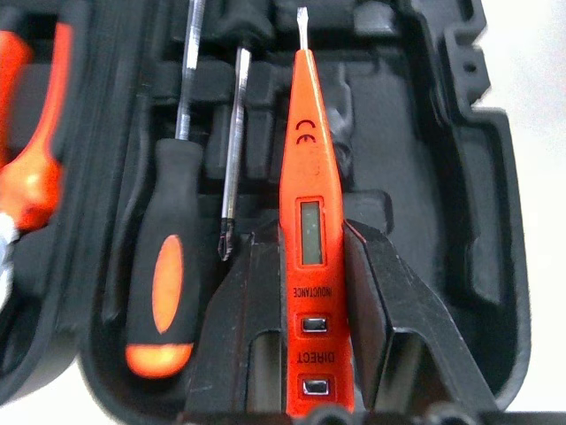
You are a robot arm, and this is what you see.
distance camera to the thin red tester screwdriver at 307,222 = 0.087m
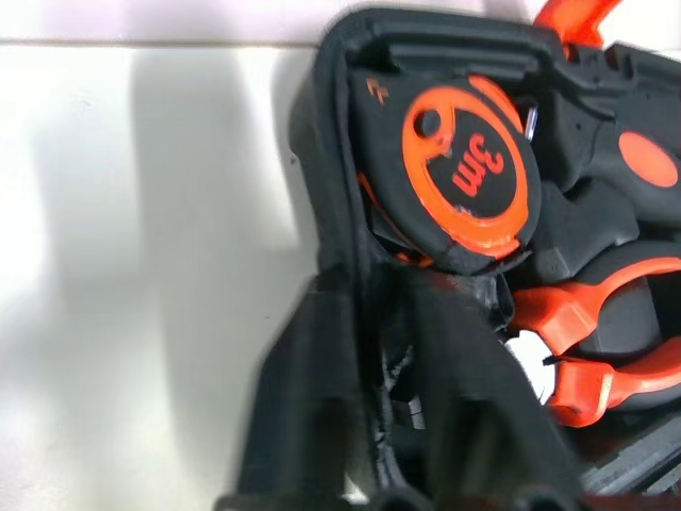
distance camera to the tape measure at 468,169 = 0.104m
